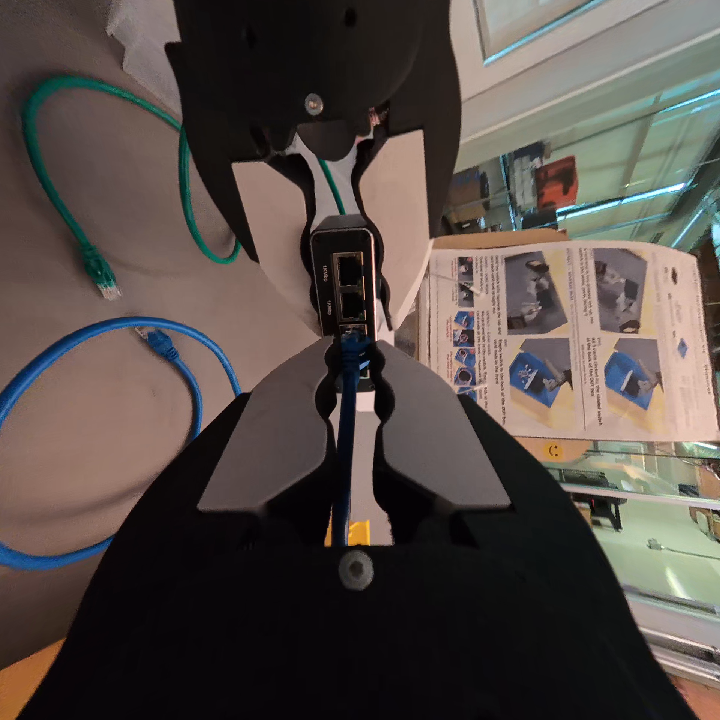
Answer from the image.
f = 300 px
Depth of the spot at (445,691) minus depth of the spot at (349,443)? roughly -7.3 centimeters
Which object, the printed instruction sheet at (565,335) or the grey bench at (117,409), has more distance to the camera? the printed instruction sheet
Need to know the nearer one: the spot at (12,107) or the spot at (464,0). the spot at (12,107)
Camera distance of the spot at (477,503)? roughly 6.4 centimeters
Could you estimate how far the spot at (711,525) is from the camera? roughly 421.8 centimeters
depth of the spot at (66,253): roughly 22.1 centimeters
